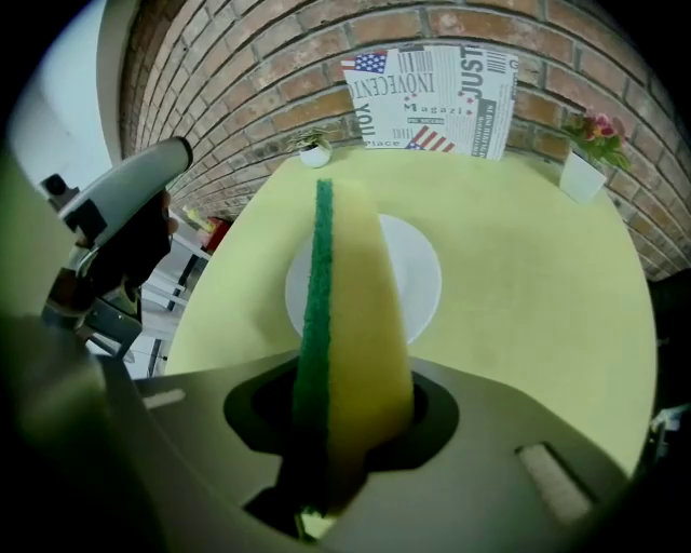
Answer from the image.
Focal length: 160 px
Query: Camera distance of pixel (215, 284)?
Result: About 9.1 inches.
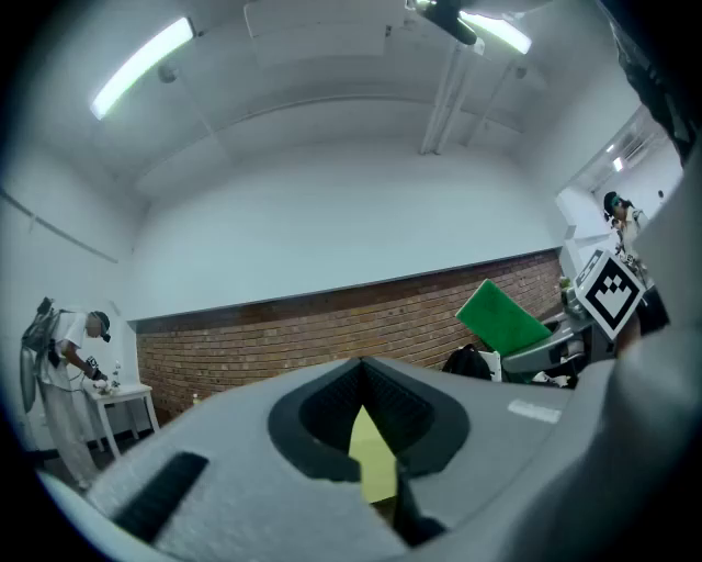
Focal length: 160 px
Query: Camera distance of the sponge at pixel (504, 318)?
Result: About 6.7 inches.
